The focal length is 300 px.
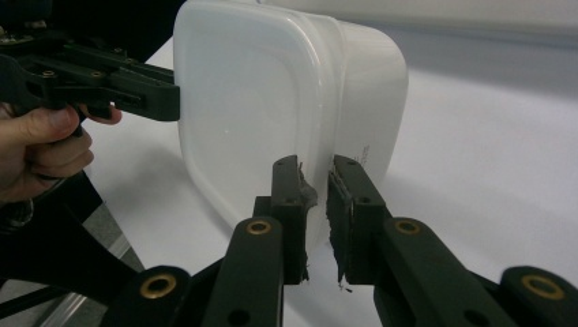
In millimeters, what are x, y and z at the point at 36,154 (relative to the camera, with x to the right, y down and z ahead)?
(-175, -7, 204)

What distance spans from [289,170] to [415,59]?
0.198 meters

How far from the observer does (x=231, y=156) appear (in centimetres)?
17.4

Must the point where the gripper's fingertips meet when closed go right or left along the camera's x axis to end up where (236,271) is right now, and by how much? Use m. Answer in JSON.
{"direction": "left", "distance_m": 0.019}

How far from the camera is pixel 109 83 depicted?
0.181 m

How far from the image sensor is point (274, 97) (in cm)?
12.6

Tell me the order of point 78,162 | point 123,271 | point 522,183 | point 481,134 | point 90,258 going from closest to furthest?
point 522,183, point 481,134, point 78,162, point 90,258, point 123,271

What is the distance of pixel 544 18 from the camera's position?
0.195m

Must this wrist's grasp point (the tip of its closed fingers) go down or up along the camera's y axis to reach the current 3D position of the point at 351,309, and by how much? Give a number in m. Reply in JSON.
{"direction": "down", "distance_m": 0.074}

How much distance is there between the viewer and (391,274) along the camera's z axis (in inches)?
2.69

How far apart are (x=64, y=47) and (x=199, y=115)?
0.348 feet

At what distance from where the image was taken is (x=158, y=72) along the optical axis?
0.198 metres

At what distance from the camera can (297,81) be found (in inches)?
4.22

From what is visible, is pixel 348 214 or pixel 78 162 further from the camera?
pixel 78 162

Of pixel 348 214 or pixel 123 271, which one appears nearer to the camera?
pixel 348 214

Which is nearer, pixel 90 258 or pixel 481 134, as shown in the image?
pixel 481 134

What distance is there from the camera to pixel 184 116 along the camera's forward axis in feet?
0.632

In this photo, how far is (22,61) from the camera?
16.9cm

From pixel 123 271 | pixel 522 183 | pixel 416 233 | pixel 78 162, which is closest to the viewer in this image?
pixel 416 233

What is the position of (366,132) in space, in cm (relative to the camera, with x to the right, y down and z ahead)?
(3.7, -1.5, 13.9)

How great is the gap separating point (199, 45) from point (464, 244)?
18.4 centimetres

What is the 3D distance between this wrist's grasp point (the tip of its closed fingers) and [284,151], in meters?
0.024

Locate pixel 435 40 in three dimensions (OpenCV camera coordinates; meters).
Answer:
(0.122, -0.102, 0.242)

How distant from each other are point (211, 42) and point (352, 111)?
0.093 metres

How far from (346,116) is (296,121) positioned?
0.064ft

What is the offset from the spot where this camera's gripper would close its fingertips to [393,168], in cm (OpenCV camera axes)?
(6.2, -0.6, 8.7)

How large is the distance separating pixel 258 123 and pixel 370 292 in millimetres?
112
